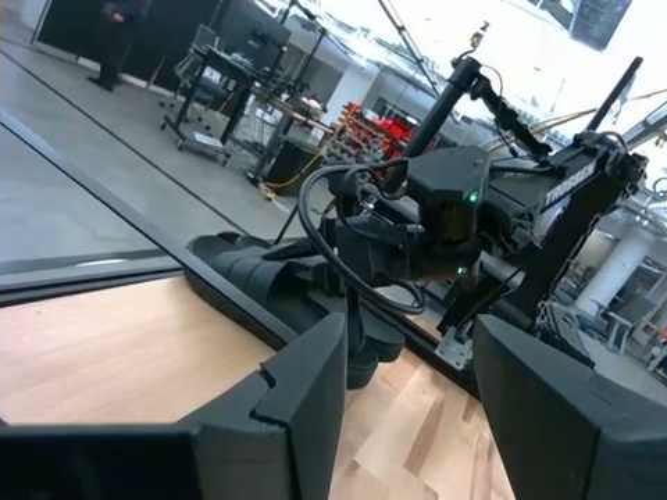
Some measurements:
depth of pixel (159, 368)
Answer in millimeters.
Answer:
350
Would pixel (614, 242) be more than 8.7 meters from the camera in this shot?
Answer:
no
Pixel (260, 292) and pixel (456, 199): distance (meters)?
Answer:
0.228
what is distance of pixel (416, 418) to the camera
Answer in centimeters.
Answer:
56.8
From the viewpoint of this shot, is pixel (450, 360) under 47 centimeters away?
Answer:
no
